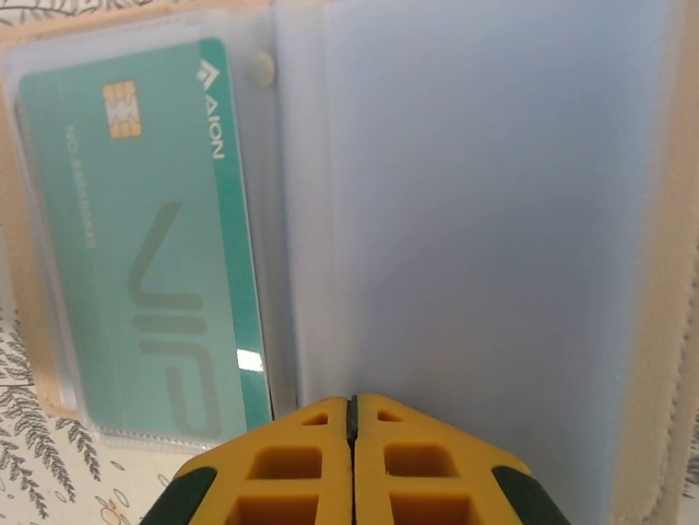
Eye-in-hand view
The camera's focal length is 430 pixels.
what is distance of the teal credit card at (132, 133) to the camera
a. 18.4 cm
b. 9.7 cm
b
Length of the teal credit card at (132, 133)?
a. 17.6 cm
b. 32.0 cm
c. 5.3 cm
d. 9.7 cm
d
